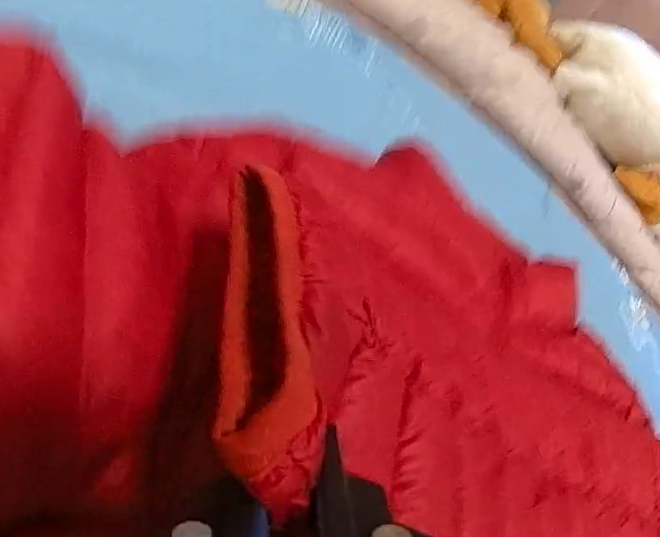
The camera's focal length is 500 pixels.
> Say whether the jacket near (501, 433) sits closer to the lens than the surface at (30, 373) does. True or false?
False
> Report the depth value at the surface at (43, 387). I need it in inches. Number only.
3.9
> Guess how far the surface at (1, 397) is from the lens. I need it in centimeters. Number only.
9.0
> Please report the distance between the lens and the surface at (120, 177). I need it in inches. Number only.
6.1
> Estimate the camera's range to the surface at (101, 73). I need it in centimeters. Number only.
23.1
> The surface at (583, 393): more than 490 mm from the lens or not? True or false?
False
